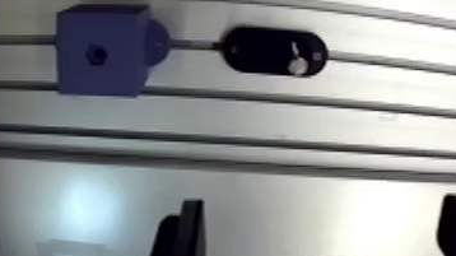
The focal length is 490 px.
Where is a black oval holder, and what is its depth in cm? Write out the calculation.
Position in the image: (271, 50)
Opposite edges: (219, 47), (327, 54)
Size in pixels = √((327 - 219)² + (54 - 47)²) = 108 px
Real size ≈ 10.7 cm
Depth = focal length · real size / size in pixels = 490 · 10.7 / 108 = 48.5 cm
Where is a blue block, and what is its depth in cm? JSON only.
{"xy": [101, 47], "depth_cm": 41.4}
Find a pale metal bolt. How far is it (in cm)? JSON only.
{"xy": [297, 63], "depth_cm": 43.4}
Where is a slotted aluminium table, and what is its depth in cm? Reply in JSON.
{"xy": [403, 112], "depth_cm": 51.6}
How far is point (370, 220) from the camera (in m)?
0.56
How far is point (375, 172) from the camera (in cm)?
53.9
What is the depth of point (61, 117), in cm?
50.3
